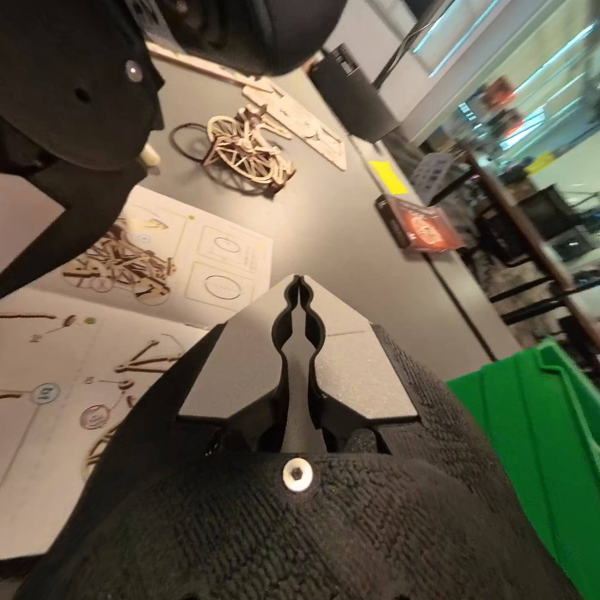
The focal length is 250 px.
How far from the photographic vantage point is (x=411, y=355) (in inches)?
10.15

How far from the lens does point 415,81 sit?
12.998ft

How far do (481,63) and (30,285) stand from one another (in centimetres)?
581.8

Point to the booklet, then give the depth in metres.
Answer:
(201, 247), 0.171 metres

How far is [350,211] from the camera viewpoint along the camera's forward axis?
1.082 feet

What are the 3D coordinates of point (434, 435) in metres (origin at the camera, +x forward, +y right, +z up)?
(0.060, 0.032, -0.033)

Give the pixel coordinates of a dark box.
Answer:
[418,230]

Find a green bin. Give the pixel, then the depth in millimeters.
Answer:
[535, 438], 145 millimeters

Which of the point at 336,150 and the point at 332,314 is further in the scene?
the point at 336,150

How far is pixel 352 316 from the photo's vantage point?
10.1 centimetres

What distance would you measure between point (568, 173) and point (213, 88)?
255.39 inches

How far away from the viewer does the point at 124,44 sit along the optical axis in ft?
0.27

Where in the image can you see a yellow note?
(388, 177)

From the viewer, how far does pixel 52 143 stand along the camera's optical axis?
77 mm

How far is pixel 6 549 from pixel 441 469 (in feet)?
0.43

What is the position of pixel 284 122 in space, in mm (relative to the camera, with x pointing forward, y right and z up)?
(331, -20, 233)

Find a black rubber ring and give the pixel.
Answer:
(188, 142)

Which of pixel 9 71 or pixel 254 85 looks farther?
pixel 254 85

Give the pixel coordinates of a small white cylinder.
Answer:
[149,157]

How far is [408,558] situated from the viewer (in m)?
0.04

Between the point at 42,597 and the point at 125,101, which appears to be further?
the point at 125,101

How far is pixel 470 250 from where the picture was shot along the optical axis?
2.48 m

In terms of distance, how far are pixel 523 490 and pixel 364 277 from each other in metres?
0.19
